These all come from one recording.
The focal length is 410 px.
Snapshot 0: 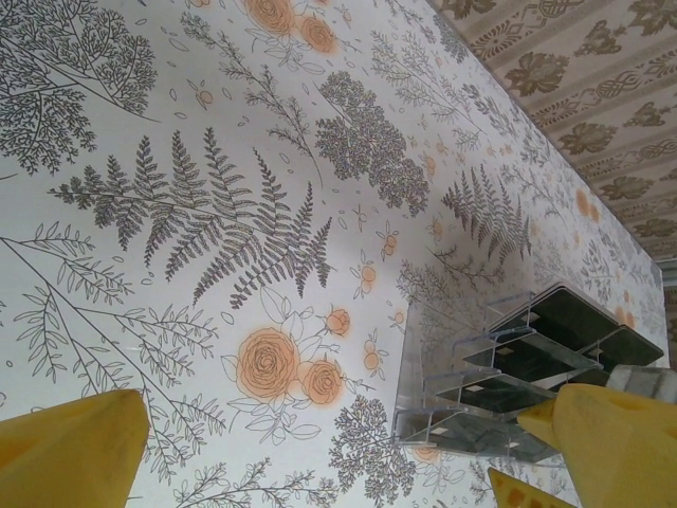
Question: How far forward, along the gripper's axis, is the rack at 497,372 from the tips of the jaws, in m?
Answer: 0.135 meters

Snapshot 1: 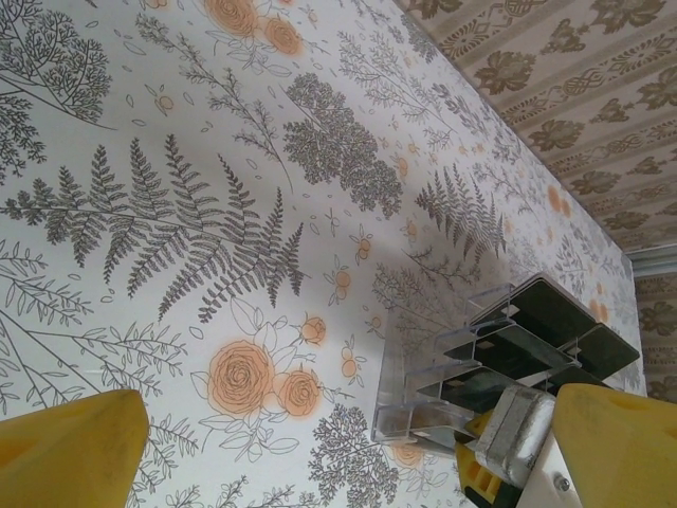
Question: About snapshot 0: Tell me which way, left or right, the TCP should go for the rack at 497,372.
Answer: right

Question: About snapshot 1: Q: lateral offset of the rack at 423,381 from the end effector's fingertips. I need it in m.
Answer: 0.056 meters right

